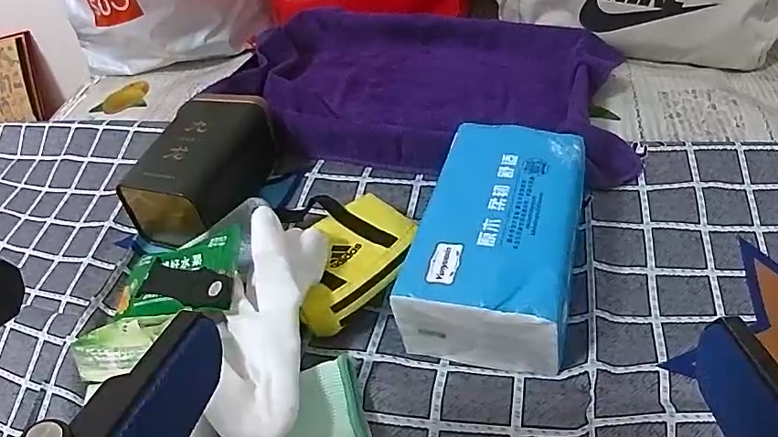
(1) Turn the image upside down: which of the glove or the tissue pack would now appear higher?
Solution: The glove.
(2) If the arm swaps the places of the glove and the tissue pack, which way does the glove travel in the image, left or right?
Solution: Right.
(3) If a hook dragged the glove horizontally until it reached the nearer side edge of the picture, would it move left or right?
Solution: Left.
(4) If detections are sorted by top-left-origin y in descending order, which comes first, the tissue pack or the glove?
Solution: The glove.
